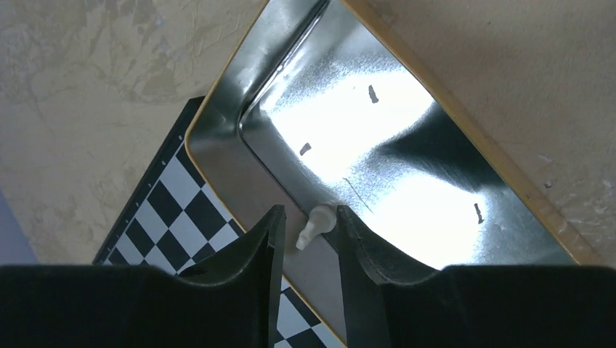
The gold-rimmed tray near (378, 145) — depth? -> 0.172 m
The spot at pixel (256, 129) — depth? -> 0.205 m
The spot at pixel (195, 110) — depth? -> 0.210 m
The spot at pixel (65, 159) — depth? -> 0.343 m
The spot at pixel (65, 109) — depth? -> 0.312 m
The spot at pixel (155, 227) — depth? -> 0.273 m
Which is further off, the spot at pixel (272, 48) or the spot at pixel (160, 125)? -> the spot at pixel (160, 125)
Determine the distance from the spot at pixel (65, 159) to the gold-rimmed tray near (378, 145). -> 0.353 m
